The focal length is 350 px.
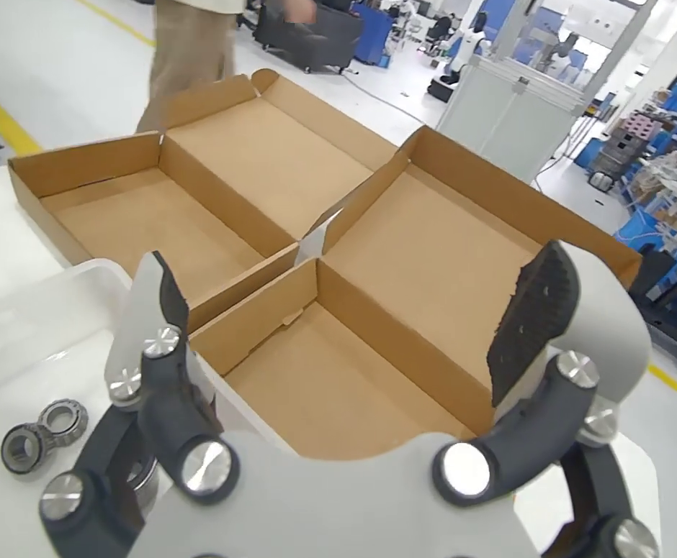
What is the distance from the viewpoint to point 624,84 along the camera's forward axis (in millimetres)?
3786

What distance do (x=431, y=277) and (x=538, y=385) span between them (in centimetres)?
37.5

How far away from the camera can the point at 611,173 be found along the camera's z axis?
3859mm

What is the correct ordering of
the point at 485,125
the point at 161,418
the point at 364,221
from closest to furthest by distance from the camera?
the point at 161,418 < the point at 364,221 < the point at 485,125

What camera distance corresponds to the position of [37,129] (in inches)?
54.71

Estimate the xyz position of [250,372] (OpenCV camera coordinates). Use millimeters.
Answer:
(-97, 102, 401)

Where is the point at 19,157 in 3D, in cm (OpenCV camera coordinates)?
(-39.4, -14.7, 40.5)

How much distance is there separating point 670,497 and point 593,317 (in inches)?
71.40

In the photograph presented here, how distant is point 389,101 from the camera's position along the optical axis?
3533 mm

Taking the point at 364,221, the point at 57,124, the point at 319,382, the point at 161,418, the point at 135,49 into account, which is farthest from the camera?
the point at 135,49

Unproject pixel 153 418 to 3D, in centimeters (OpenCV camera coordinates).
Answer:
(-3.8, 2.9, 7.6)

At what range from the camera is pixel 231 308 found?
0.372m

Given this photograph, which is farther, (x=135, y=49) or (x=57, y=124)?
(x=135, y=49)

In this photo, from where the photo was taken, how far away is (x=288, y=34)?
2.999 meters

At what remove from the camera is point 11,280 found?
1.254 ft

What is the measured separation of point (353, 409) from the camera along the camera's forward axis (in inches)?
16.16

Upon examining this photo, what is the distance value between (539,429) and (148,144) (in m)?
0.624

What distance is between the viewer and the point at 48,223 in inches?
15.13

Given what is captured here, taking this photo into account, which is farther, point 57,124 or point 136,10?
point 136,10

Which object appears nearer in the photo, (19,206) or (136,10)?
(19,206)

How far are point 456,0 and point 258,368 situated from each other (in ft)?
20.891

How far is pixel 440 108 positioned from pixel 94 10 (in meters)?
3.588

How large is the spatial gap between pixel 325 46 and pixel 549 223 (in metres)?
3.393
